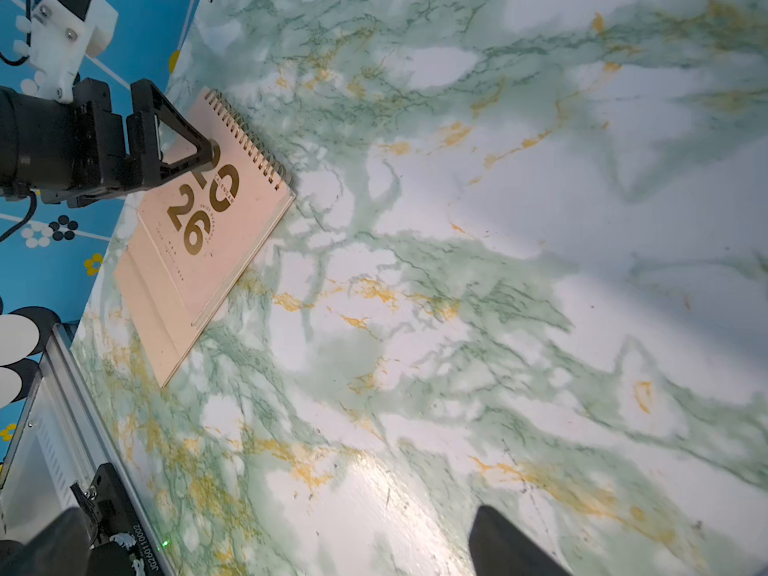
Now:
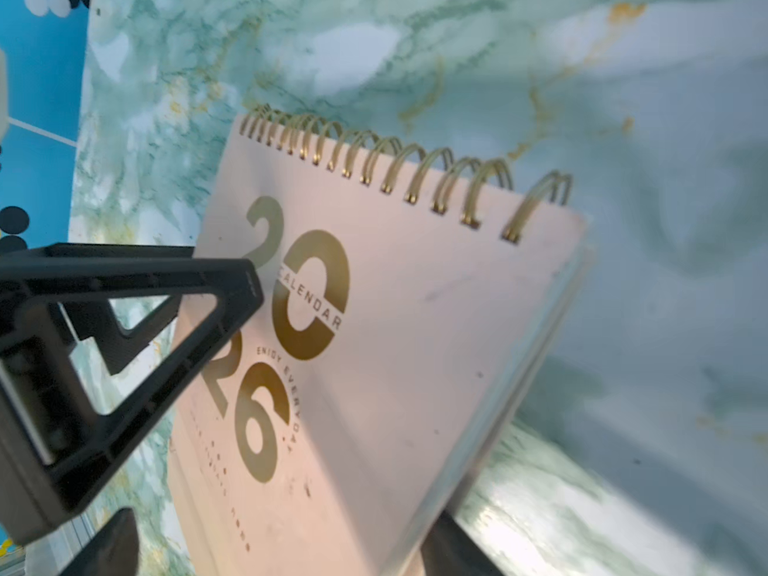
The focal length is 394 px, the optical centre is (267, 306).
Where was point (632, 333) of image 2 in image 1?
[597, 235]
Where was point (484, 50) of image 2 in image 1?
[531, 75]
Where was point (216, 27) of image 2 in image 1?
[331, 31]
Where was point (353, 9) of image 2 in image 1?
[447, 37]
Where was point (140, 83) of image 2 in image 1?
[247, 60]
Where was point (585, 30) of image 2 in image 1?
[589, 72]
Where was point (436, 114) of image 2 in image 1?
[496, 108]
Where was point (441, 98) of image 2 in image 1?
[500, 99]
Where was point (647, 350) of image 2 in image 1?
[603, 244]
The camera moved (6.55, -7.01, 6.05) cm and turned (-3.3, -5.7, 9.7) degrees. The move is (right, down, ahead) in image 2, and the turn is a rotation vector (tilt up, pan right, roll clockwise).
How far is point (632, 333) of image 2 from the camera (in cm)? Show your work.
Same point in image 1: (597, 235)
Lens distortion: small
Corrected for the turn = (597, 235) rotated by (3.3, 5.7, -9.7) degrees = (655, 139)
Disparity in y = 139 − 333 = -194 px
Pixels from centre = 139 − 306 = -167 px
Depth = (focal length × move down − pixels from centre × move ahead) / disparity = (394 × (-7.01) − (-167) × 6.05) / (-194) = (-2761.94 − (-1010.35)) / (-194) = -1751.59 / (-194) = 9.0 cm
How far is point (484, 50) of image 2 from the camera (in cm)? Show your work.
Same point in image 1: (531, 75)
Lens distortion: small, but non-square pixels can throw off triangulation
Depth by eye ≈ 11.5 cm
